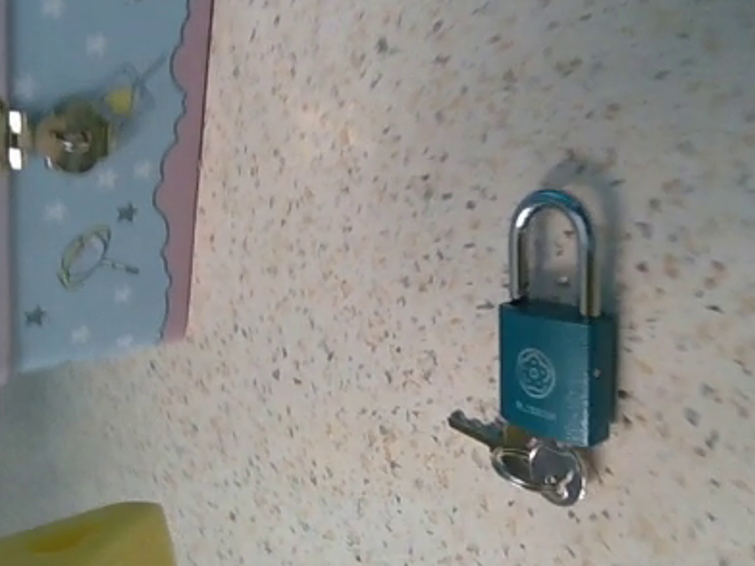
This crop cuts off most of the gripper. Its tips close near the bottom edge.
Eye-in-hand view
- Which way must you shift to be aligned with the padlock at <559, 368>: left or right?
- Right.
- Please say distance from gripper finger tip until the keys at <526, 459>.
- 6.5 centimeters.
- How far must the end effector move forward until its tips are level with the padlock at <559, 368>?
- 5.0 centimeters.
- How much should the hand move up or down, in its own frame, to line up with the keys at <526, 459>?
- Down by 3.4 centimeters.
